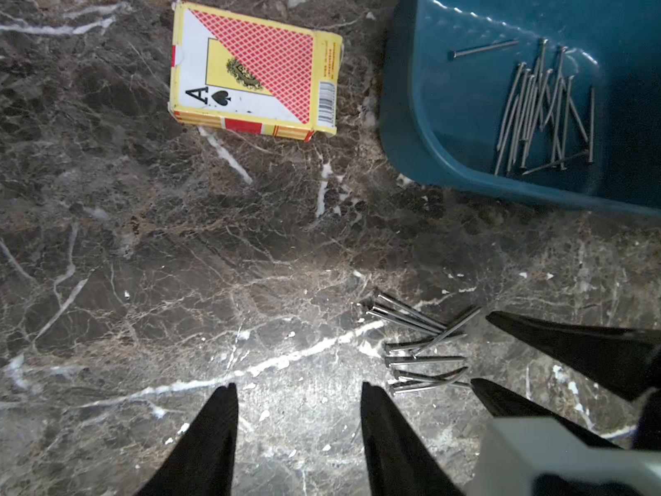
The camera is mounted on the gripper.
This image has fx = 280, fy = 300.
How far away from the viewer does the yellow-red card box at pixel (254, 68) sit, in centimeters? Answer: It's roughly 17.4 centimeters from the lens.
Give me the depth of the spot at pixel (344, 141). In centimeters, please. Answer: 21.4 centimeters or so.
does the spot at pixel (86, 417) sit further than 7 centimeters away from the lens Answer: yes
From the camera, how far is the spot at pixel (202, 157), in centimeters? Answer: I'd say 18.2 centimeters.
